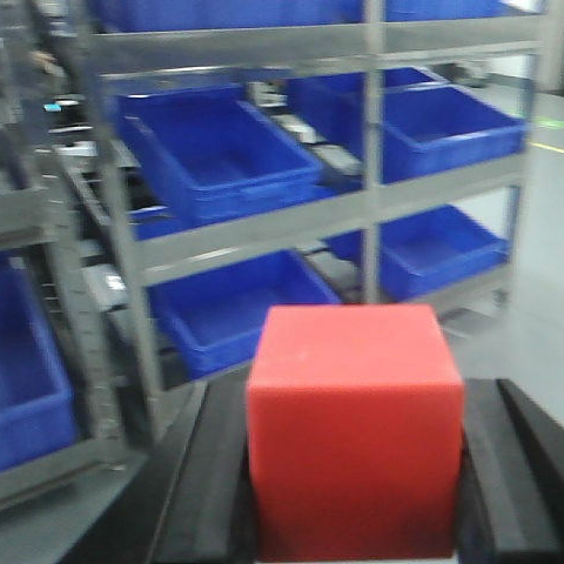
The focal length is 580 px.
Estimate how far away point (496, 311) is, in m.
2.10
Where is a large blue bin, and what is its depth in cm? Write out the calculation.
Pixel: (24, 398)
Opposite edges: (25, 281), (25, 461)
Apparent size = 461 - 281 = 180 px
Actual size ≈ 40.6 cm
Depth = focal length * actual size / apparent size = 580 * 40.6 / 180 = 130.8 cm
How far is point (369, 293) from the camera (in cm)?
164.5
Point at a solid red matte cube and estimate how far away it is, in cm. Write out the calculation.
Pixel: (355, 388)
Opposite edges: (250, 434), (461, 431)
Apparent size = sqrt((461 - 250)^2 + (434 - 431)^2) = 211 px
Actual size ≈ 3.2 cm
Depth = focal length * actual size / apparent size = 580 * 3.2 / 211 = 8.8 cm
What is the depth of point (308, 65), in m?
1.28
